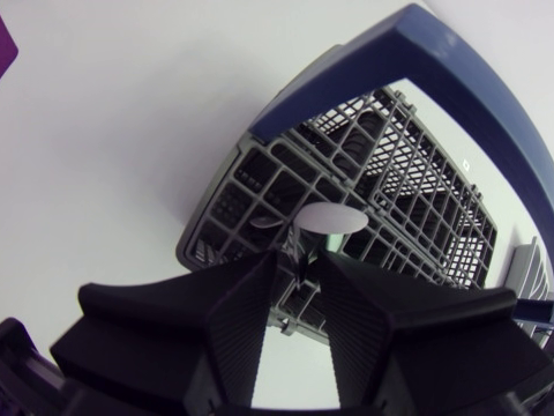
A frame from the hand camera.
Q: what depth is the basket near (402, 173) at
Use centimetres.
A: It's 14.2 centimeters away.
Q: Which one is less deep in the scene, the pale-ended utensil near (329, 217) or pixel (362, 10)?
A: The pale-ended utensil near (329, 217) is the nearer one.
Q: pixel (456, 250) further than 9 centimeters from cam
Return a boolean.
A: true
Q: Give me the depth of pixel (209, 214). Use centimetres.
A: It's about 10.8 centimeters away.
